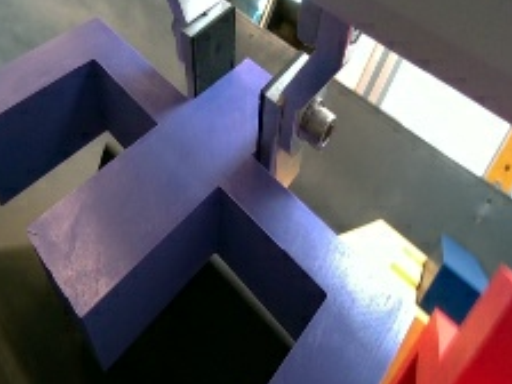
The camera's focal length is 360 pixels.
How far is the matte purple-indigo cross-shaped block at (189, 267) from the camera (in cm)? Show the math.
Physical size ≈ 9.6 cm
Edges: (84, 332), (299, 201)
Size in pixels = √((299 - 84)² + (332 - 201)²) = 252 px
Depth = focal length × physical size / size in pixels = 360 × 9.6 / 252 = 13.7 cm
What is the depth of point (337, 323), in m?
0.13
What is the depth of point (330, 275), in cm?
14.0
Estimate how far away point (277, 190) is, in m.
0.16
